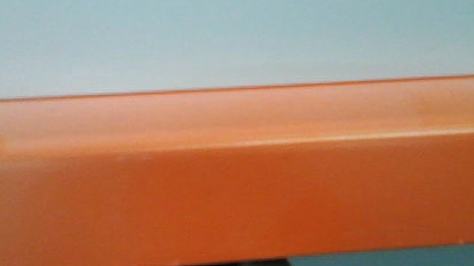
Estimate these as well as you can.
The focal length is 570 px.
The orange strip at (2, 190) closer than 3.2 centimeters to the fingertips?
No.

